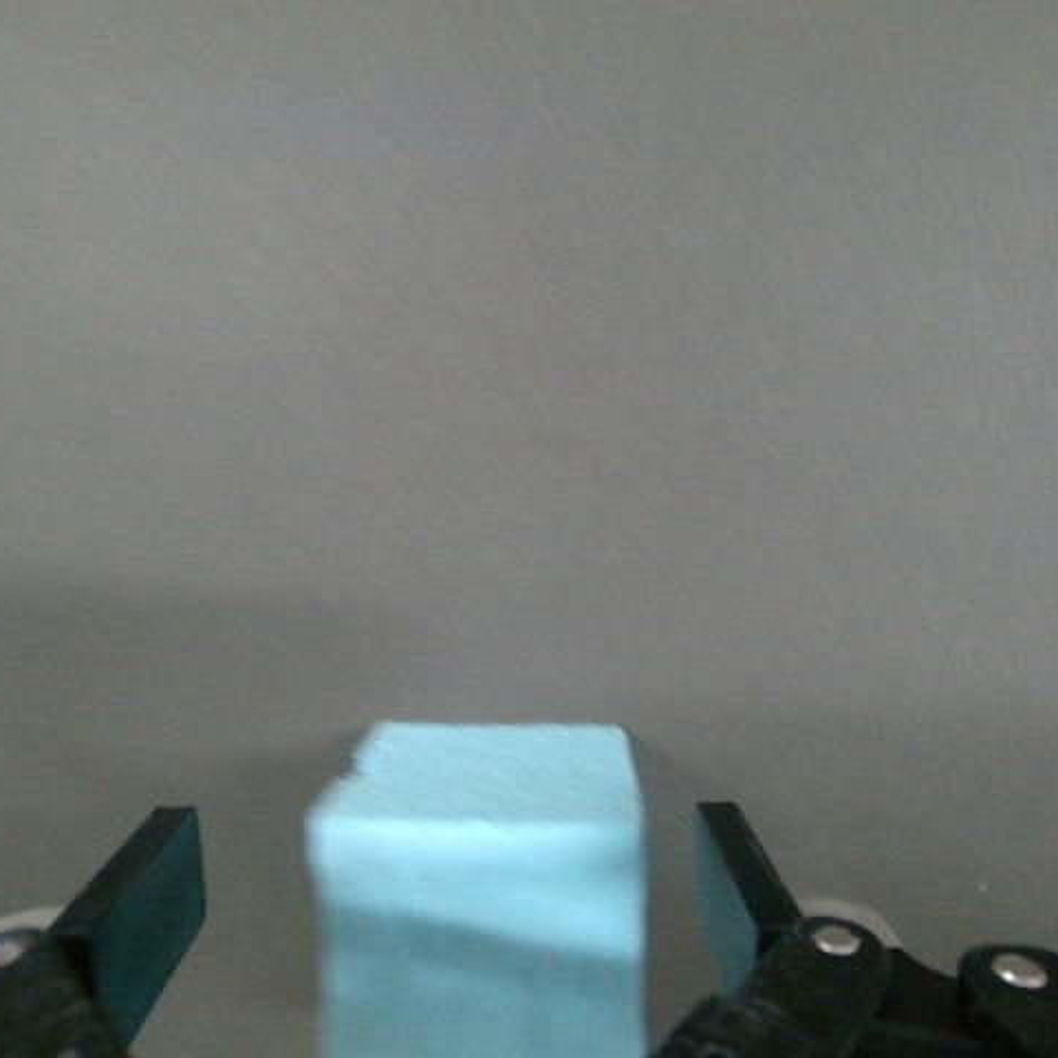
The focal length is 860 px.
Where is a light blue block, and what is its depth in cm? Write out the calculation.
Location: (481, 884)
Opposite edges: (316, 890), (646, 890)
Size in pixels = 646 − 316 = 330 px
Physical size ≈ 6.2 cm
Depth = focal length × physical size / size in pixels = 860 × 6.2 / 330 = 16.2 cm
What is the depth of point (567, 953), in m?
0.157
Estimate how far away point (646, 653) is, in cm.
20.1
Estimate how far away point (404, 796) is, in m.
0.169
